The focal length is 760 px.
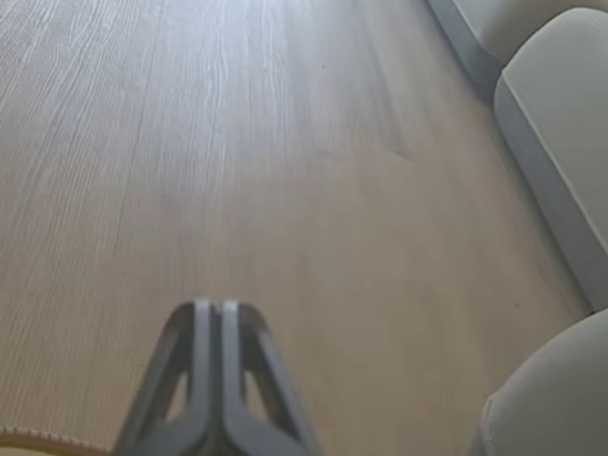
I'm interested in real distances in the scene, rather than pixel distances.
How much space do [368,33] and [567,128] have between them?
55.1 cm

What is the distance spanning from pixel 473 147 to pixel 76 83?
0.885m

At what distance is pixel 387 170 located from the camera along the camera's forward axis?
4.275ft

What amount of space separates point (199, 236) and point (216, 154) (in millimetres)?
187

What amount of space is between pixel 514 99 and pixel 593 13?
0.728 ft

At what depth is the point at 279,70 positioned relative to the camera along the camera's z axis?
1371 mm

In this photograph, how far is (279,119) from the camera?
1226 millimetres

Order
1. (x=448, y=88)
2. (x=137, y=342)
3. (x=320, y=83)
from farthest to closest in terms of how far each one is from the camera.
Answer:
(x=448, y=88) → (x=320, y=83) → (x=137, y=342)

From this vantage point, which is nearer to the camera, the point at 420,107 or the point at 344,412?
the point at 344,412

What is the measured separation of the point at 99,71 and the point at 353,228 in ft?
1.398

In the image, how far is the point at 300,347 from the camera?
0.850 m

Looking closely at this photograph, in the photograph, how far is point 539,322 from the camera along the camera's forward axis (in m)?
1.196

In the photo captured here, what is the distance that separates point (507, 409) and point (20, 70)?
2.326ft

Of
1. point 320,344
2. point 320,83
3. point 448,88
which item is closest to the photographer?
point 320,344

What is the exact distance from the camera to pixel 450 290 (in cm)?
112.4

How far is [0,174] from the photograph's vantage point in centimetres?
78.8

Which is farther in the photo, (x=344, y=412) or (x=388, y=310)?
(x=388, y=310)

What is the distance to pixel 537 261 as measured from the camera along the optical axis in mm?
1357

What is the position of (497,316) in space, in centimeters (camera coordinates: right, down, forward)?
(28.5, 13.1, 114.4)

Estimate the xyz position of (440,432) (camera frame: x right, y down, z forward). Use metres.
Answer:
(0.156, 0.235, 0.880)

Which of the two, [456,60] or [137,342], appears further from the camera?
[456,60]

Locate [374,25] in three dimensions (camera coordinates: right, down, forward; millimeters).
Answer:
(168, -492, 1844)

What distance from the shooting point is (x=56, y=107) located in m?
0.929
